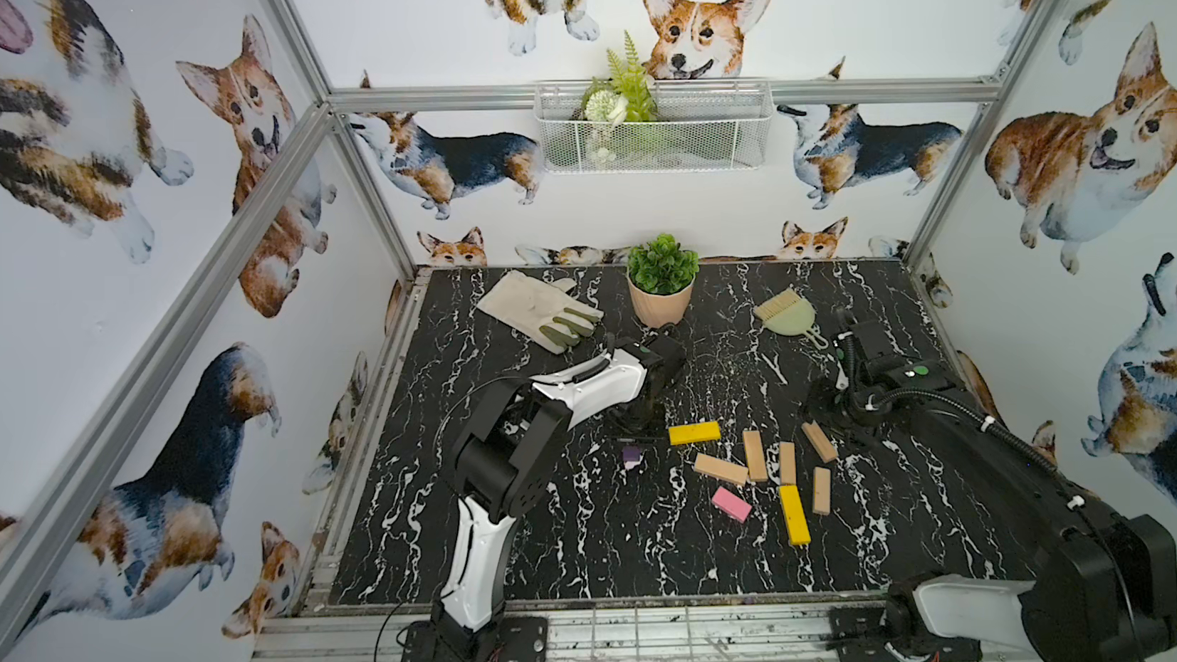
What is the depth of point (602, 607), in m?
0.805
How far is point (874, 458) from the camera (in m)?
0.935
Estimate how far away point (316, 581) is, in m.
0.835
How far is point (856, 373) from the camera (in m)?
0.655
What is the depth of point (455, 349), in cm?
109.8
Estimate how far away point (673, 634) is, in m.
0.769
